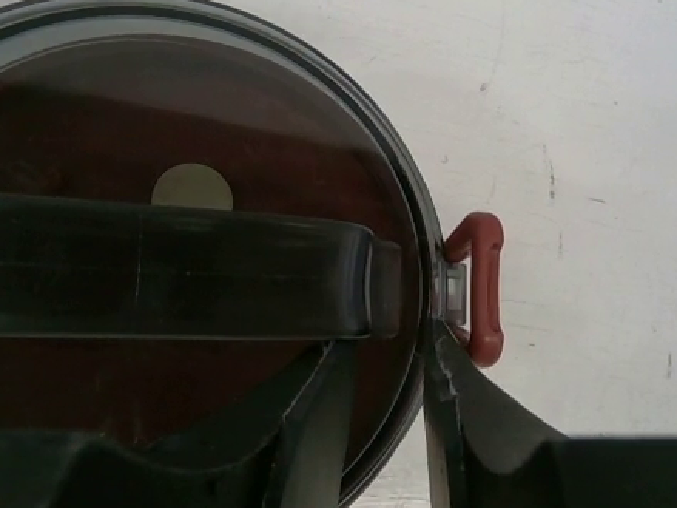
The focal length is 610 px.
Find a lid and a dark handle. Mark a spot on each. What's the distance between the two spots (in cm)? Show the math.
Lid: pixel (124, 107), depth: about 15.8 cm
Dark handle: pixel (10, 264), depth: about 10.2 cm
Difference across the image: about 4.2 cm
Depth difference = 15.8 - 10.2 = 5.6 cm
Straight-line distance = sqrt(difference across the image^2 + depth difference^2) = sqrt(4.2^2 + 5.6^2) = 7.0 cm
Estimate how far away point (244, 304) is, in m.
0.115
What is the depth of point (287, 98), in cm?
17.1
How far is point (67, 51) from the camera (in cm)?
14.8
